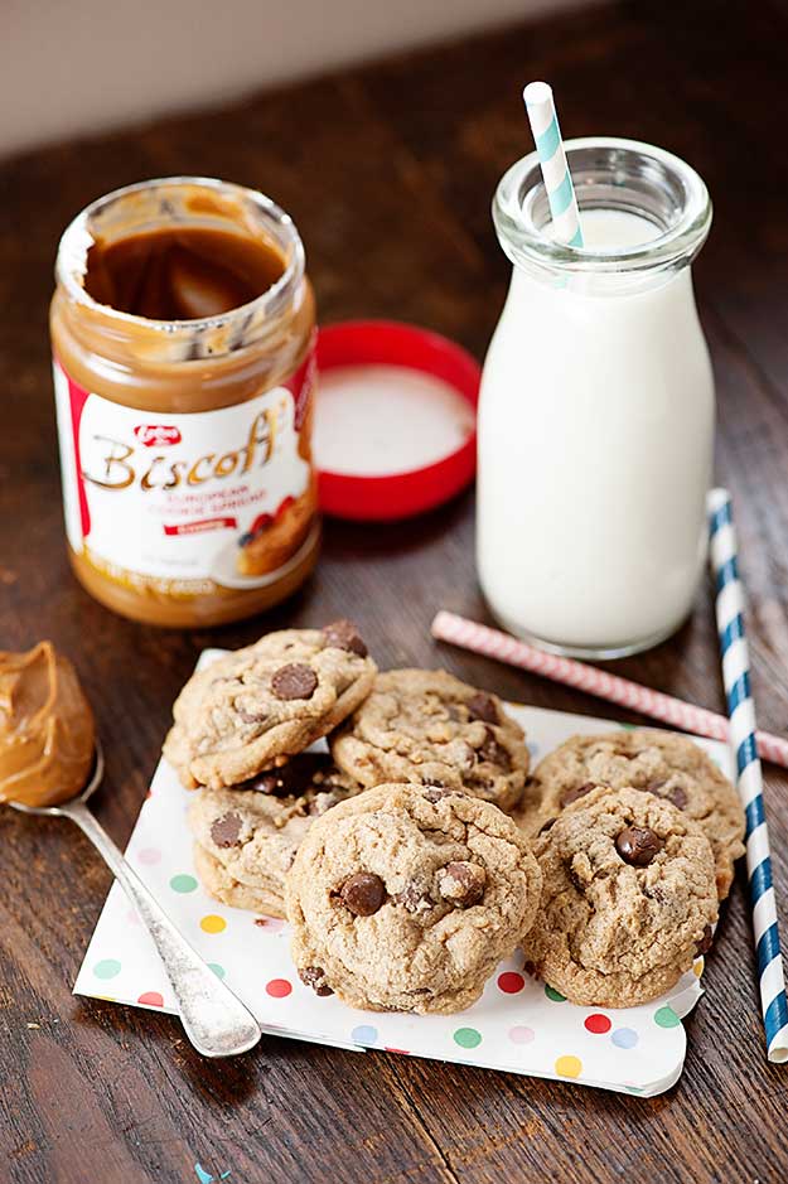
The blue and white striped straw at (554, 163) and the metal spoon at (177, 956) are 22.5 cm apart.
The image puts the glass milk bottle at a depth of 65.2 cm.
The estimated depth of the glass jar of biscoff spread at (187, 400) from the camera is 66.0 cm.
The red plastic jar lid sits 73.9 cm from the camera.
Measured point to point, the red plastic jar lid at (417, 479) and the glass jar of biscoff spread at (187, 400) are 10.3 cm apart.
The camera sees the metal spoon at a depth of 61.2 cm.
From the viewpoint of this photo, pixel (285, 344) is 67.1 cm away.
